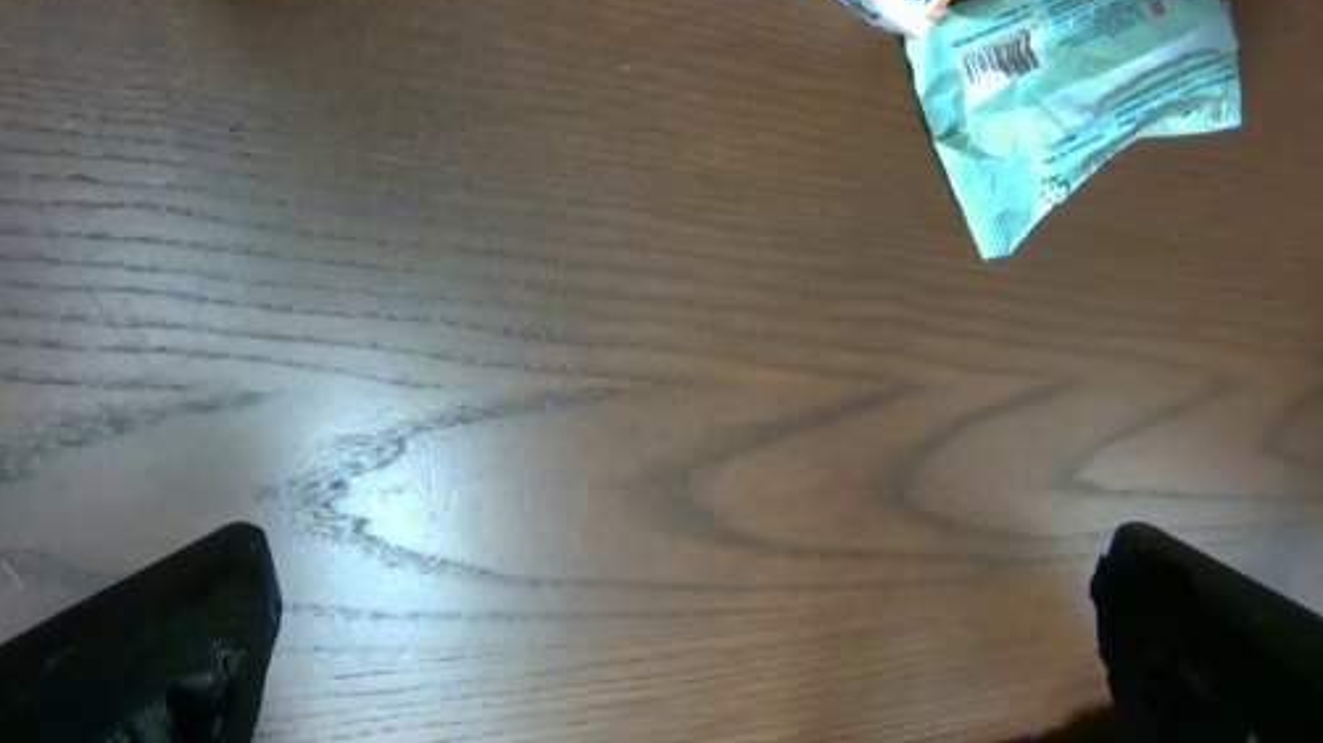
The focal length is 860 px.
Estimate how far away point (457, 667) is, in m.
0.28
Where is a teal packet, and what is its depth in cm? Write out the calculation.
Pixel: (1079, 61)
Opposite edges: (935, 148), (1232, 24)
Size in pixels = sqrt((1232 - 935)^2 + (148 - 24)^2) = 322 px
Actual size ≈ 10.3 cm
Depth = focal length * actual size / size in pixels = 860 * 10.3 / 322 = 27.5 cm
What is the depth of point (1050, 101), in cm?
25.9
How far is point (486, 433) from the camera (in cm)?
25.8
